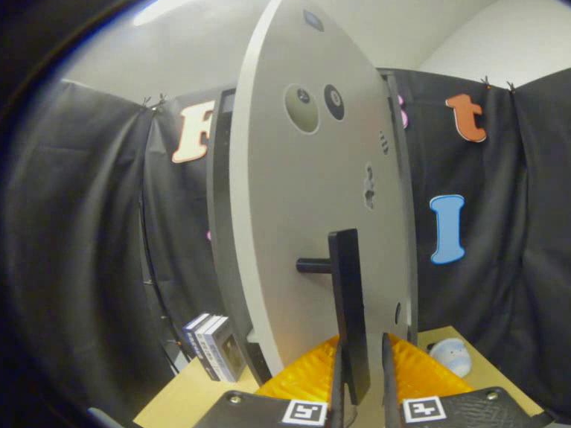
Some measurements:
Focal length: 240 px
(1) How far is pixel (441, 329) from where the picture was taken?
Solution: approx. 823 millimetres
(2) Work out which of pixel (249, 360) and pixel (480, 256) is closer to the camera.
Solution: pixel (249, 360)
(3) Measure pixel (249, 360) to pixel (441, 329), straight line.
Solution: approx. 900 millimetres
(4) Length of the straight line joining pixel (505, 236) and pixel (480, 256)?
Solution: approx. 174 millimetres
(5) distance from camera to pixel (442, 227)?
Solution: approx. 814 millimetres
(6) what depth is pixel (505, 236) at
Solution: approx. 753 millimetres
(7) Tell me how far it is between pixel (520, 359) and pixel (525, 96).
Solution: approx. 1665 millimetres
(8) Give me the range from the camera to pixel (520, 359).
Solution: approx. 590 millimetres
